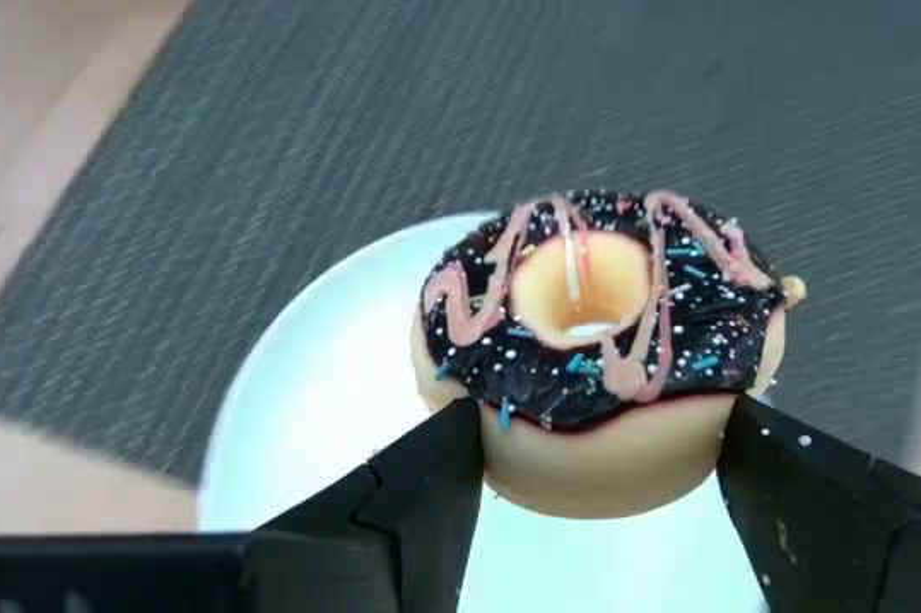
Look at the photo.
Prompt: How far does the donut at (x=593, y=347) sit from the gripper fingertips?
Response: 0.7 inches.

